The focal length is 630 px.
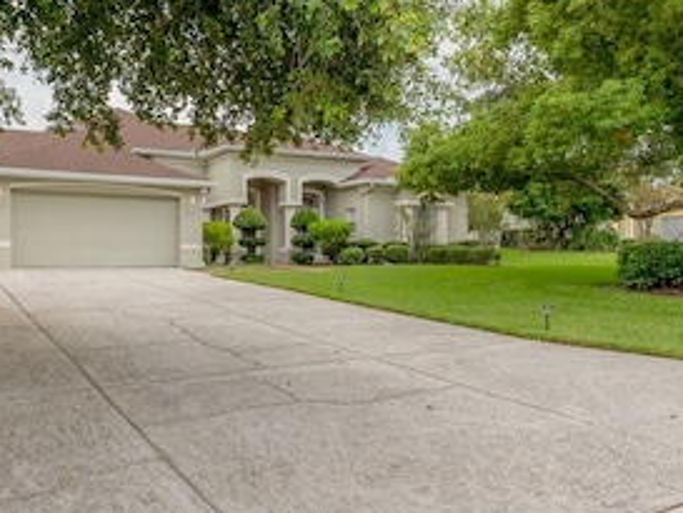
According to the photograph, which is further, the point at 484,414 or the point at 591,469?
the point at 484,414

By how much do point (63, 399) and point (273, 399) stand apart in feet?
5.64

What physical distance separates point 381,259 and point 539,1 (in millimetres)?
12123

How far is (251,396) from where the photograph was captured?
5.15 m

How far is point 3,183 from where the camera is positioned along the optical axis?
1600cm

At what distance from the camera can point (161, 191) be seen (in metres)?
18.7

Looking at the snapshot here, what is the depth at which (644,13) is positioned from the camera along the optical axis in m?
10.9

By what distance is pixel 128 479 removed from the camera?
11.1ft

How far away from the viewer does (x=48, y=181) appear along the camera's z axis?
655 inches

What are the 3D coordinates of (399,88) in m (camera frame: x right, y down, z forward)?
(0.42, -1.36, 5.32)

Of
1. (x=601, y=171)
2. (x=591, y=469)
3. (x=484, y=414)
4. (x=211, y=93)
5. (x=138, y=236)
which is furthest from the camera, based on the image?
(x=138, y=236)

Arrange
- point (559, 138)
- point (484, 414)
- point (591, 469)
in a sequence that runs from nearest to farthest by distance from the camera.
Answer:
point (591, 469), point (484, 414), point (559, 138)

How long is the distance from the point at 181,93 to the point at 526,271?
41.2 ft

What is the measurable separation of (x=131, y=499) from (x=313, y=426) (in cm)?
159

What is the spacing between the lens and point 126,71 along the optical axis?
24.1ft

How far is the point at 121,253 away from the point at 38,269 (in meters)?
2.48

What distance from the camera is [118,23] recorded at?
22.0 feet

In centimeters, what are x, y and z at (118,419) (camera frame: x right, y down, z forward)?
(-166, 121, 440)

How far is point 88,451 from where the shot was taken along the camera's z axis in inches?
148

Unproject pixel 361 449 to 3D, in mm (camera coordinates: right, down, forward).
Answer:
(96, 1242, 4051)

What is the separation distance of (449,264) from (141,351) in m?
16.4

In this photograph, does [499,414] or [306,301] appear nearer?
[499,414]

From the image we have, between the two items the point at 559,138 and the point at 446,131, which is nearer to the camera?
the point at 559,138
